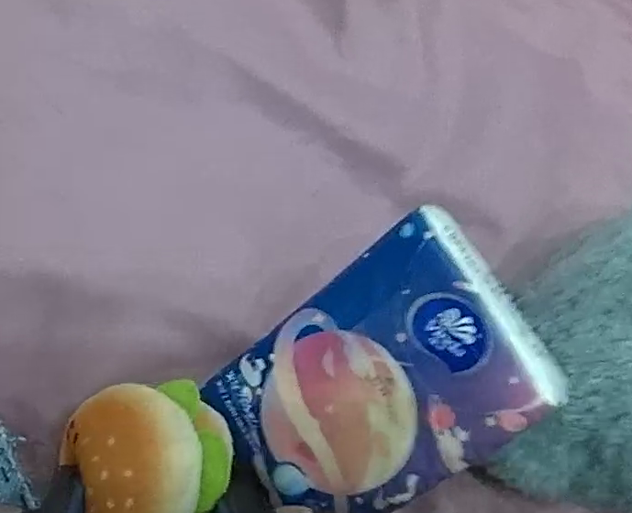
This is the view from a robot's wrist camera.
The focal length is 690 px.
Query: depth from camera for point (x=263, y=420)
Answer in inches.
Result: 5.9 inches
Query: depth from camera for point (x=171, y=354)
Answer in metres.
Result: 0.167 metres
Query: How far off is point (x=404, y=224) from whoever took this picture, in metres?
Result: 0.143 metres
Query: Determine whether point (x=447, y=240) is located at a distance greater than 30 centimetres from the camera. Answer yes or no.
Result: no
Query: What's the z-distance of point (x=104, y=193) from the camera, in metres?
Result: 0.175 metres
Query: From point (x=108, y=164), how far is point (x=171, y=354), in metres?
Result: 0.054 metres
